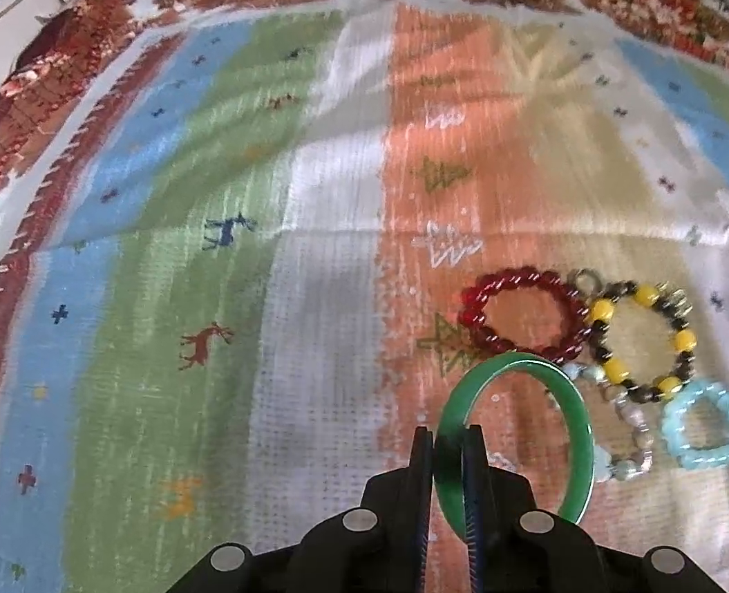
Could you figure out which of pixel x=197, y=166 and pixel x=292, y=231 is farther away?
pixel x=197, y=166
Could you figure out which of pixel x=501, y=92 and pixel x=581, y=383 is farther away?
pixel x=501, y=92
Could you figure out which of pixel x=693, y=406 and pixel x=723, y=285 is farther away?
pixel x=723, y=285
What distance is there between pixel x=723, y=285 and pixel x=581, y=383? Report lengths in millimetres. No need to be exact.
156 mm
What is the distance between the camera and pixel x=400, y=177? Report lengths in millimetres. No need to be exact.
294 mm
